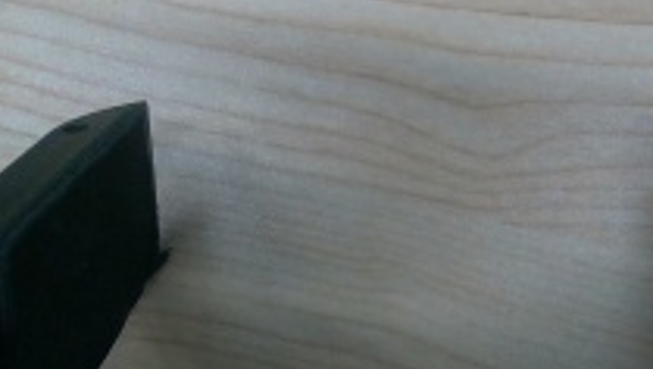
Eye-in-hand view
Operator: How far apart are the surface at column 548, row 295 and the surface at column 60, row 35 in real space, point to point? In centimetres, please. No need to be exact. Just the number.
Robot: 9
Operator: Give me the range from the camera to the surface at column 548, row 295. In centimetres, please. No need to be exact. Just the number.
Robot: 10
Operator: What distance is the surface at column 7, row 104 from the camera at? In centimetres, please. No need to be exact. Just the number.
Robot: 11
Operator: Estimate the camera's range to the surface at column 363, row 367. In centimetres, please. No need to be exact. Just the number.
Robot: 10
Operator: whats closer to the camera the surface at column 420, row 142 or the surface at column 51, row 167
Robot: surface at column 51, row 167
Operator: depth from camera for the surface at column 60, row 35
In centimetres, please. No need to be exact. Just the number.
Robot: 12
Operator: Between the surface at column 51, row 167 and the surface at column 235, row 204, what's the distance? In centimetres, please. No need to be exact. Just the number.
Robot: 4
